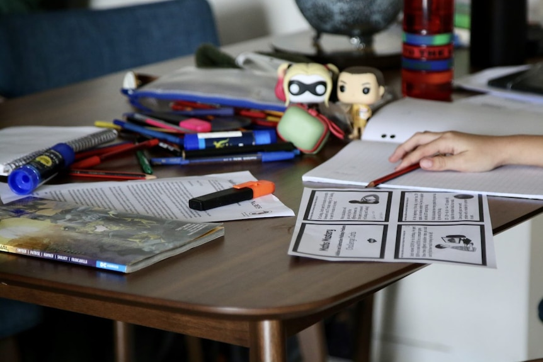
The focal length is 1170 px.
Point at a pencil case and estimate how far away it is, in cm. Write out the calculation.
Pixel: (208, 90)
Edges: (122, 91), (274, 86)
Apparent span = sqrt((274 - 122)^2 + (91 - 86)^2) = 152 px
Physical span ≈ 27.6 cm
Distance = focal length * physical span / apparent span = 1170 * 27.6 / 152 = 212.4 cm
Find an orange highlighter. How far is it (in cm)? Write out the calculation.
Pixel: (232, 195)
Edges: (188, 206), (274, 184)
Apparent span = sqrt((274 - 188)^2 + (206 - 184)^2) = 89 px
Physical span ≈ 12.5 cm
Distance = focal length * physical span / apparent span = 1170 * 12.5 / 89 = 164.3 cm
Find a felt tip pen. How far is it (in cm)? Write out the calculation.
Pixel: (228, 158)
Edges: (150, 162), (299, 153)
Apparent span = sqrt((299 - 150)^2 + (162 - 153)^2) = 149 px
Physical span ≈ 23.5 cm
Distance = focal length * physical span / apparent span = 1170 * 23.5 / 149 = 184.5 cm
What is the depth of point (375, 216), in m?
1.576
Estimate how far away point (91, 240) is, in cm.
148.9
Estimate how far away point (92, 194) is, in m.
1.694
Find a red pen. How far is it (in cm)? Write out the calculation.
Pixel: (111, 154)
Edges: (70, 167), (158, 140)
Apparent span = sqrt((158 - 70)^2 + (167 - 140)^2) = 92 px
Physical span ≈ 14.4 cm
Distance = focal length * physical span / apparent span = 1170 * 14.4 / 92 = 183.1 cm
